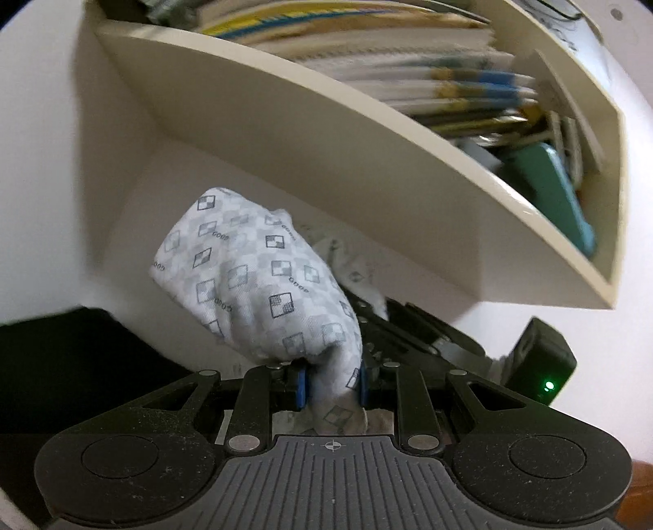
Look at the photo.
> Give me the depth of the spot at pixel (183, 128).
Estimated at 329 millimetres.
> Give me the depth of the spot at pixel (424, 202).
Estimated at 260 millimetres.
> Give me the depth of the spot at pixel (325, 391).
Estimated at 119 millimetres.
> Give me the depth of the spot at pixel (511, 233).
Estimated at 227 millimetres.
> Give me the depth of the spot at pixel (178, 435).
Estimated at 56 millimetres.
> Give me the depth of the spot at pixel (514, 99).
Estimated at 224 millimetres.
